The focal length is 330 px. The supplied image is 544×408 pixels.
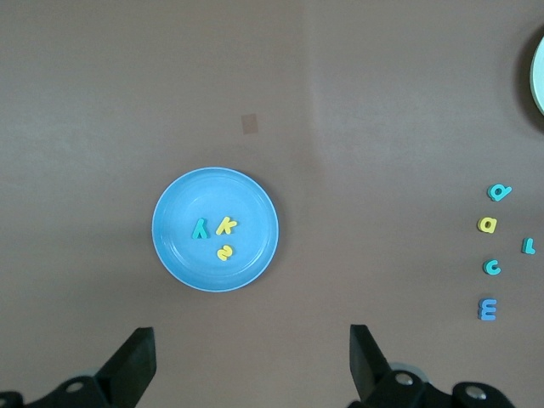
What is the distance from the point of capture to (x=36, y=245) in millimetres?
541

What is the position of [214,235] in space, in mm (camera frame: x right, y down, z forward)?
(-97, 46, 533)

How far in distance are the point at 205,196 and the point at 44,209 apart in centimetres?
26.7

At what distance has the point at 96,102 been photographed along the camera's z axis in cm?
51.8

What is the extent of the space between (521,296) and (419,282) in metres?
0.176

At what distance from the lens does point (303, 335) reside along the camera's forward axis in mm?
557

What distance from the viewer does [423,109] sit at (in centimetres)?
51.9

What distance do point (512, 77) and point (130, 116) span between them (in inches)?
23.86

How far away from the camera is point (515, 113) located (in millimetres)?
520

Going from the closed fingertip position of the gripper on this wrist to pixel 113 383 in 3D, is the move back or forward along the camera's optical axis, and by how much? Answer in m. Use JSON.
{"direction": "back", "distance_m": 0.050}

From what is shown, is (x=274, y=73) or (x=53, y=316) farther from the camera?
(x=53, y=316)

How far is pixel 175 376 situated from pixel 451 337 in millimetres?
479

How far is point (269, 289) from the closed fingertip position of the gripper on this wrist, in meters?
0.392

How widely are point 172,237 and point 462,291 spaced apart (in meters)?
0.490

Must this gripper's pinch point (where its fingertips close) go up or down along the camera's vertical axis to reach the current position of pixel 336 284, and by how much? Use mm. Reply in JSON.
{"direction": "down", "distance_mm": 65}

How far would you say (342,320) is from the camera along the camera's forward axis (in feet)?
1.819

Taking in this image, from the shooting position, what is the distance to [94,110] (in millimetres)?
519

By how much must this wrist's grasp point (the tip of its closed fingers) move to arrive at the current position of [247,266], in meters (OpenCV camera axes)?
(-0.033, 0.033, 0.368)

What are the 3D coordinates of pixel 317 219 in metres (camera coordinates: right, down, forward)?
(0.070, 0.020, 0.537)

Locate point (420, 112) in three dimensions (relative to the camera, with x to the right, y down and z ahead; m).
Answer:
(0.231, -0.151, 0.520)

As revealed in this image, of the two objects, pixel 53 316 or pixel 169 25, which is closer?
pixel 169 25

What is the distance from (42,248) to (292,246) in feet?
1.359

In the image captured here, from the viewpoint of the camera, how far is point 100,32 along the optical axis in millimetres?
507

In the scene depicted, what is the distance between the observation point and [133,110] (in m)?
0.519

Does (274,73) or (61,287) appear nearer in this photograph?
(274,73)
